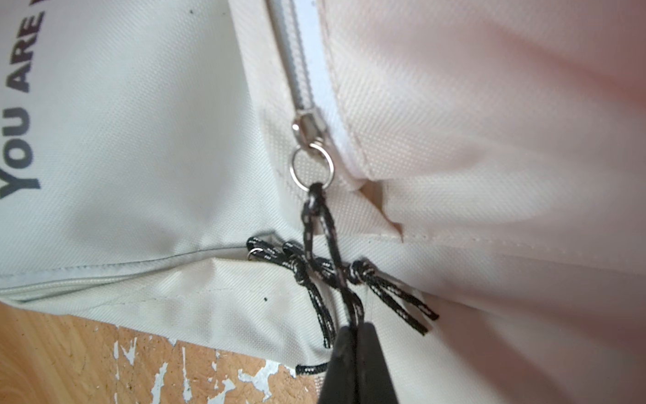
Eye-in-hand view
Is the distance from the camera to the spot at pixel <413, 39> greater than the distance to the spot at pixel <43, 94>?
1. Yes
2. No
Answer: 2. No
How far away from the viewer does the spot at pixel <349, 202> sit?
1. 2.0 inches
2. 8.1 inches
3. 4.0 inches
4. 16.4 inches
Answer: 3. 4.0 inches
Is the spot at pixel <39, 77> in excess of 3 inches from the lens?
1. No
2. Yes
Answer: 2. Yes
